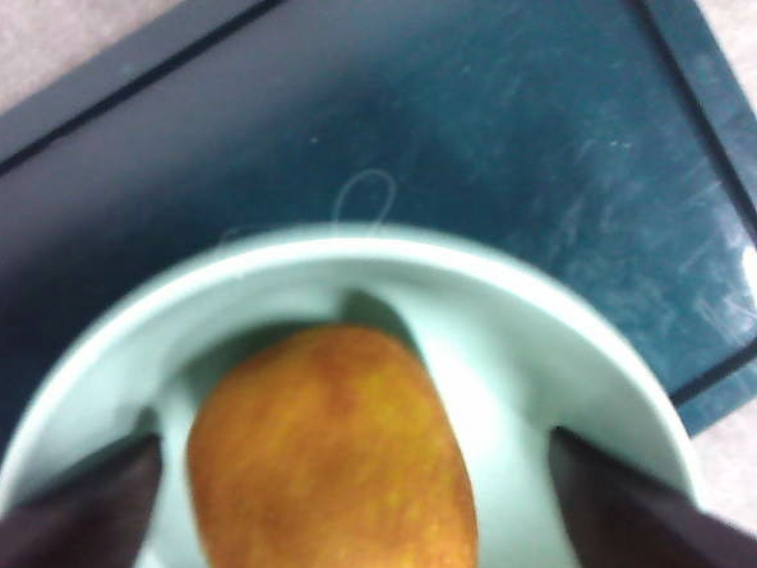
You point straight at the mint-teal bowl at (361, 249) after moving 0 mm to the left and 39 mm up.
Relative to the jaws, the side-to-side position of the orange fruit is 6 mm to the left.
